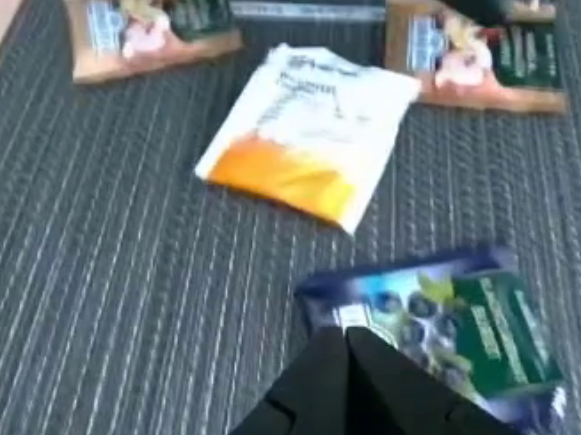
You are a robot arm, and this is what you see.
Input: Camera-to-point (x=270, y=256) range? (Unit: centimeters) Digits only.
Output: 21.2
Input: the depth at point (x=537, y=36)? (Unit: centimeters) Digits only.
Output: 26.6
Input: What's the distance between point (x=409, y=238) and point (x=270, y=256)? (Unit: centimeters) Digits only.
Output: 5.2
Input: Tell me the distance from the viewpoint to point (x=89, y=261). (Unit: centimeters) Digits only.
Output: 21.5
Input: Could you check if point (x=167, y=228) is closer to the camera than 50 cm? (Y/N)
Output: Y
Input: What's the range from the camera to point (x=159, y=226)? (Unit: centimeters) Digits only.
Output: 22.2
